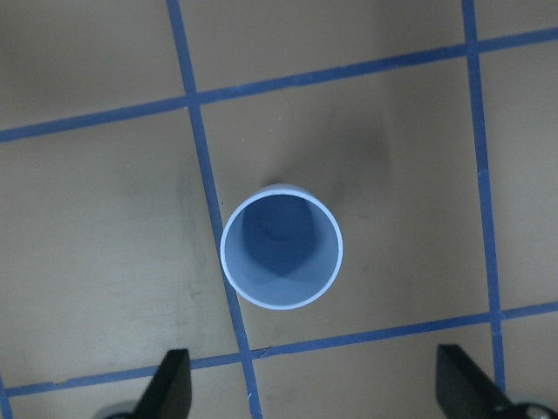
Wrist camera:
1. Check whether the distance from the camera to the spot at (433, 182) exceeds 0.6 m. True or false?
false
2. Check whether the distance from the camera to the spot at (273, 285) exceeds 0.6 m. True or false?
false
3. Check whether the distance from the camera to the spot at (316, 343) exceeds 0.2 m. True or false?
true
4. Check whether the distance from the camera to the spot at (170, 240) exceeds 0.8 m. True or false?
false
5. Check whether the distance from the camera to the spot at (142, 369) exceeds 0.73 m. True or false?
false
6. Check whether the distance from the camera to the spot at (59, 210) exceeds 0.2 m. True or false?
true
